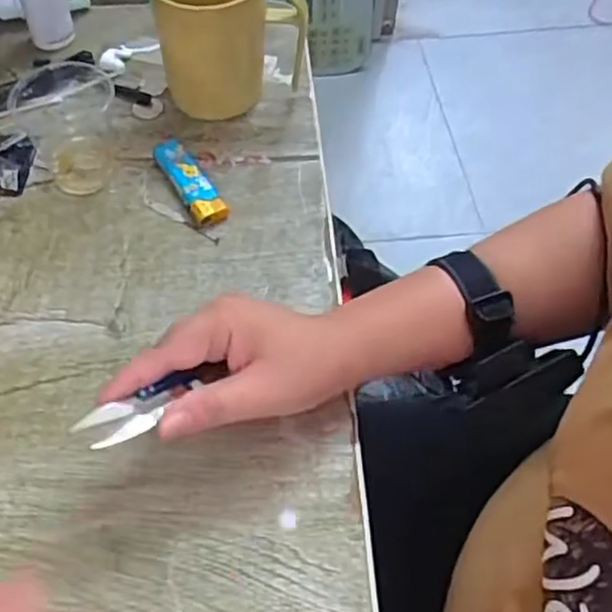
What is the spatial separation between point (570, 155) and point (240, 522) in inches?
55.37

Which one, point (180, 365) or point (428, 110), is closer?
point (180, 365)

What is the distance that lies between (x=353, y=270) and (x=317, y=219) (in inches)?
23.68

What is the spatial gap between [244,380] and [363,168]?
3.770 feet

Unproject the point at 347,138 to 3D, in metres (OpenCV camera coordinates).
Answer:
(0.087, -0.366, 1.459)

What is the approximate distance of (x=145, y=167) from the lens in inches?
19.10

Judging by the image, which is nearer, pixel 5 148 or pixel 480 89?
pixel 5 148

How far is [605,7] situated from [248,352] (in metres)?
1.821

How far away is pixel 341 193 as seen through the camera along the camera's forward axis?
1382 millimetres

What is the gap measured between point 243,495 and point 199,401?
7.0 centimetres

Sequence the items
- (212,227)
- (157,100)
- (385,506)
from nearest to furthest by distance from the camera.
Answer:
(212,227), (157,100), (385,506)

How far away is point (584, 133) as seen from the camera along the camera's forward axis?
5.074ft

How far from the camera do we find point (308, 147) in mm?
505

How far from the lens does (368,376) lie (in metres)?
0.375

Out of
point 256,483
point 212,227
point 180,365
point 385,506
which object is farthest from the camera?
point 385,506

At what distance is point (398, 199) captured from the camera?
140.4 cm

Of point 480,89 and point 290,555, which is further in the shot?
point 480,89

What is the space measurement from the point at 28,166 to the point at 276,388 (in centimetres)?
27.1

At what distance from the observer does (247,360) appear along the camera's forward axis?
349 mm

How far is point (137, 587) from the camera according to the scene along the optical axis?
34.7cm

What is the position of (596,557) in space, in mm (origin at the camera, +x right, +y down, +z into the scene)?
(97, 83, 254)

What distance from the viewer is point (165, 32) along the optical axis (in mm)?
447

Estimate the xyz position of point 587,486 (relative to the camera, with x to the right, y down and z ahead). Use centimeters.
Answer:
(9.9, 6.3, 26.5)
